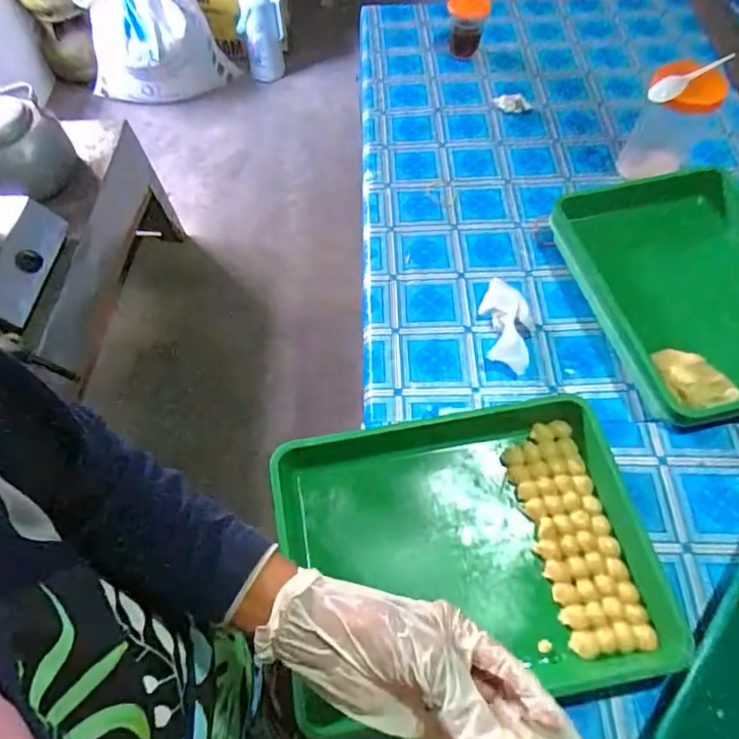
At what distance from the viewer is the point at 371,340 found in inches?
29.69

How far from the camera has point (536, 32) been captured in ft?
3.520

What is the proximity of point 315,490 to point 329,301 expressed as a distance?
1134 millimetres

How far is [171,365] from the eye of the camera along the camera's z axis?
5.769 ft

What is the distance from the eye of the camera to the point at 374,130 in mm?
983

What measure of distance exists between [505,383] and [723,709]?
38.2 cm

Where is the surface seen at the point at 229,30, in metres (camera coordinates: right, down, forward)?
(-0.551, -1.332, 2.056)

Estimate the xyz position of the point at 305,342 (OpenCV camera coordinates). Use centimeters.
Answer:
(-20.4, -8.8, 170.2)

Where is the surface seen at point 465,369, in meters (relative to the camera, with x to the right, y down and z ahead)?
(0.128, -0.002, 0.729)

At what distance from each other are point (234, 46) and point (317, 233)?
1026 millimetres

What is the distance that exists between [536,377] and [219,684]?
0.509m

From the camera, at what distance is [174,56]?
1826 millimetres

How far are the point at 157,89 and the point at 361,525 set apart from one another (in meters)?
1.948

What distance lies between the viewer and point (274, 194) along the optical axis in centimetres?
169.5

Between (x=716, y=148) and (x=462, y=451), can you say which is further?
(x=716, y=148)

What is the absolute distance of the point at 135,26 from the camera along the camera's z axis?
5.895ft

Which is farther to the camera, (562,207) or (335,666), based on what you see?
(562,207)

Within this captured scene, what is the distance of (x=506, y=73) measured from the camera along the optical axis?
39.24 inches

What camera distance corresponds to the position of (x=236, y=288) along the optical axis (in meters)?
1.720

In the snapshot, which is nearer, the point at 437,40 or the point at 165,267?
the point at 437,40

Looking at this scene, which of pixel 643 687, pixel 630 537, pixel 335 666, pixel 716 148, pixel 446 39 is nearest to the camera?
pixel 335 666

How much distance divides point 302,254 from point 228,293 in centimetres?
28.0

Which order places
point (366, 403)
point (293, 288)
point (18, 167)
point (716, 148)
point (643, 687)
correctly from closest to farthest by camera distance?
1. point (643, 687)
2. point (366, 403)
3. point (716, 148)
4. point (18, 167)
5. point (293, 288)
